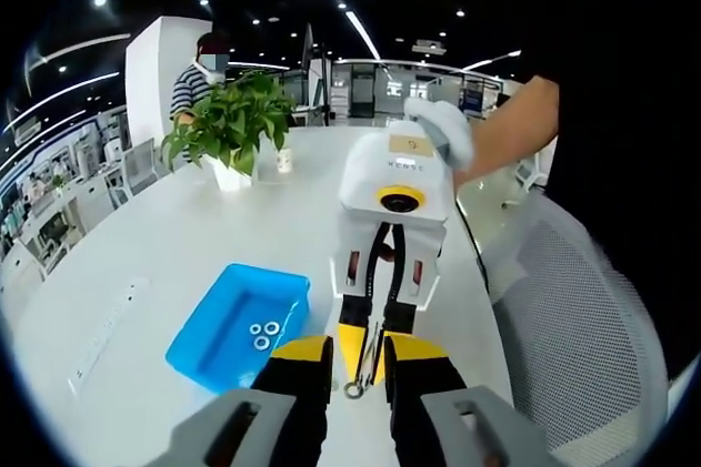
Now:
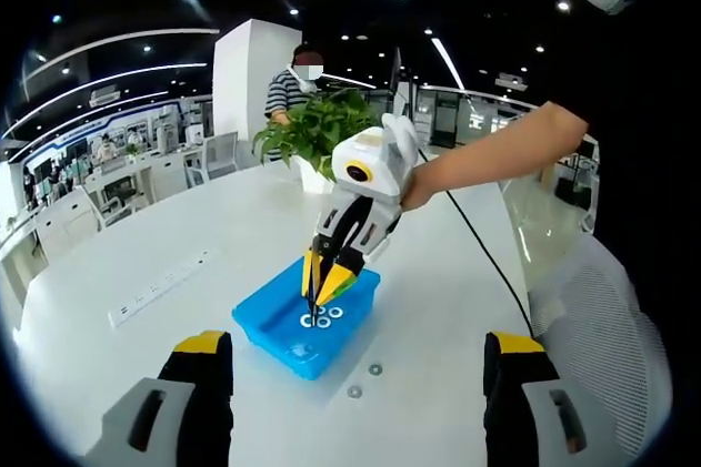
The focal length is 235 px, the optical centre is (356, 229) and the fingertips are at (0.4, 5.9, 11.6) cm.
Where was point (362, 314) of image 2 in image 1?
[299, 323]
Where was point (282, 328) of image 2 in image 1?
[221, 359]
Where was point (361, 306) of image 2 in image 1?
[297, 316]
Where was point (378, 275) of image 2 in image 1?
[306, 278]
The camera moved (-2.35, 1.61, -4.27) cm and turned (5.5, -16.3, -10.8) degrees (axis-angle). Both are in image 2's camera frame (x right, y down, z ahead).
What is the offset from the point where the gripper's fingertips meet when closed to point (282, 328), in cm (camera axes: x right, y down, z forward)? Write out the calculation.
Same point in image 1: (221, 359)
Lens distortion: too large to triangulate
Depth by eye ≈ 28.1 cm
Right of the camera ≈ -9.8 cm
Down from the camera ≈ 13.2 cm
Offset = (right, down, depth) − fingertips = (-9.8, 13.2, 28.1) − (0.4, 5.9, 11.6) = (-10.2, 7.3, 16.5) cm
Between the fingers? no
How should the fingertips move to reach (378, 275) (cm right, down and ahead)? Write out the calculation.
Same point in image 1: (306, 278)
Lens distortion: small
With the camera's turn undone = (306, 278) rotated by (-5.5, 16.3, 10.8) degrees = (363, 297)
Disparity in y = 297 − 275 = 22 px
Pixels from centre = 297 − 229 = 68 px
Depth = (focal length × move down − pixels from centre × move ahead) ÷ disparity = (235 × 1.61 − 68 × (-4.27)) ÷ 22 = (378.35 − (-290.36)) ÷ 22 = 668.71 ÷ 22 = 30.4 cm
Right of the camera = (x − centre x) × depth ÷ focal length = (378 − 356) × 30.4 ÷ 235 = 2.8 cm
Down from the camera = (y − centre y) × depth ÷ focal length = (275 − 229) × 30.4 ÷ 235 = 6.0 cm
Offset = (right, down, depth) − fingertips = (2.8, 6.0, 30.4) − (0.4, 5.9, 11.6) = (2.4, 0.1, 18.8) cm
Between the fingers? no
